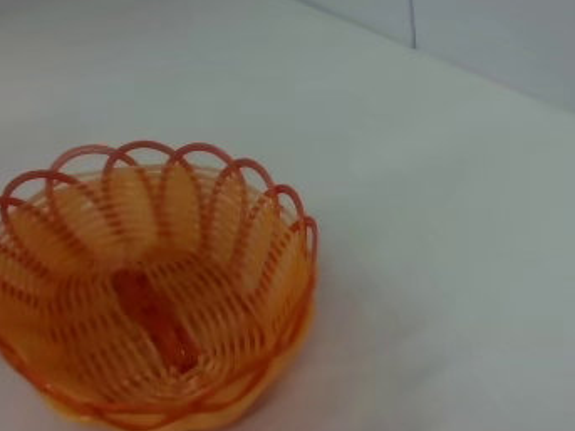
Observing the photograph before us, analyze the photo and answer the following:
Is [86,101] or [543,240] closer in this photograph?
[543,240]

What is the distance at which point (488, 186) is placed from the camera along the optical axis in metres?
0.49

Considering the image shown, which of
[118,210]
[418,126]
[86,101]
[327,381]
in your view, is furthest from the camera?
[86,101]

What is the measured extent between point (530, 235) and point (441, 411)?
0.12 m

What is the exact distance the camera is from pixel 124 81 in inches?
25.92

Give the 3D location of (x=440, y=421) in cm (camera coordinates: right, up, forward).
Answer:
(5.6, -7.5, 37.1)

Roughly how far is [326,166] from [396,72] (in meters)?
0.11

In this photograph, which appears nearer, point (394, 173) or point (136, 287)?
point (136, 287)

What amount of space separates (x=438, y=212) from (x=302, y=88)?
164 millimetres

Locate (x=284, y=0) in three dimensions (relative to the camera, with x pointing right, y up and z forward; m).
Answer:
(-0.002, 0.156, 0.736)

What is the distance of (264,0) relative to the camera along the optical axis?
0.74 meters

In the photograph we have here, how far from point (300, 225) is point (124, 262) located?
0.10m

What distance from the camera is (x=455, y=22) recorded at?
1.926ft

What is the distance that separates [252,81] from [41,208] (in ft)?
0.65

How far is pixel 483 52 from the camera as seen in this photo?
57.7cm

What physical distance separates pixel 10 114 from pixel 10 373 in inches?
9.85

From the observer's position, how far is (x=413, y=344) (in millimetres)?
408

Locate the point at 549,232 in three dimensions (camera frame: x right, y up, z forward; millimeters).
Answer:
(119, -8, 456)

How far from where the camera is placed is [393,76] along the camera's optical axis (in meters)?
0.61

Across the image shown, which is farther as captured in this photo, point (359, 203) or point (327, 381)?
point (359, 203)

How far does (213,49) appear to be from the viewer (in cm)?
68.2

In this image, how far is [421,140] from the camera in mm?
542

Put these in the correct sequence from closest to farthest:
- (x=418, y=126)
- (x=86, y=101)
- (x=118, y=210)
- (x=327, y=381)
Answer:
(x=327, y=381), (x=118, y=210), (x=418, y=126), (x=86, y=101)
